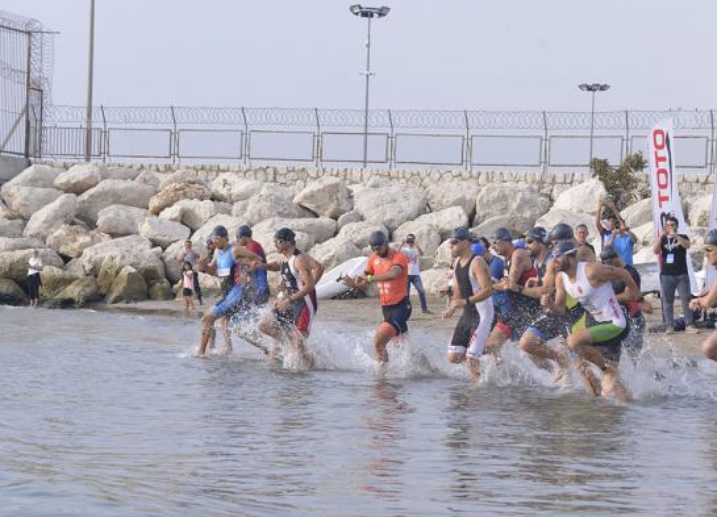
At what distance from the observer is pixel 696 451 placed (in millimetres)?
9444

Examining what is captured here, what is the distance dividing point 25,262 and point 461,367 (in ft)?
59.3

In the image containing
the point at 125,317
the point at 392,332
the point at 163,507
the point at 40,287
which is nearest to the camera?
the point at 163,507

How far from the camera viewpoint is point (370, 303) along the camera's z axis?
2561 centimetres

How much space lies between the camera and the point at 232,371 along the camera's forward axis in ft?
48.7

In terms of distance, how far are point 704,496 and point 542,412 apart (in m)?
3.95

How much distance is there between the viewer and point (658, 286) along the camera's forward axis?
22.1 meters

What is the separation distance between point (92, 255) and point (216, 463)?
2273 centimetres

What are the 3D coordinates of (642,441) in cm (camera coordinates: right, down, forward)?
(201, 129, 993)

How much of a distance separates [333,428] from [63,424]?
79.7 inches

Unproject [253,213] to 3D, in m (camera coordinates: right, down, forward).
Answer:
(-2.41, -1.02, 32.16)

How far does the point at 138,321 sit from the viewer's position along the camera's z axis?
80.0 feet

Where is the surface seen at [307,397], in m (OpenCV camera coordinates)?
(-0.45, 1.24, 12.47)

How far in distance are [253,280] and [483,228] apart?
14.4m

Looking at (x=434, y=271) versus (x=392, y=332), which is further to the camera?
(x=434, y=271)

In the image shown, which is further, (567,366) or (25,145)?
(25,145)

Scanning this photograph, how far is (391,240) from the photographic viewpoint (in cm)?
3051

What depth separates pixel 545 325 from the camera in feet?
42.7

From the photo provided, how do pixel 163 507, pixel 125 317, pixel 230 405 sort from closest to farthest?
pixel 163 507, pixel 230 405, pixel 125 317

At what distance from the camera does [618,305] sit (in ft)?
39.7

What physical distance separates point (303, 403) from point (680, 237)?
7.37 metres

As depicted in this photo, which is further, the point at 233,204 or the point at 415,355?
the point at 233,204

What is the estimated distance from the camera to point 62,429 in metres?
10.2
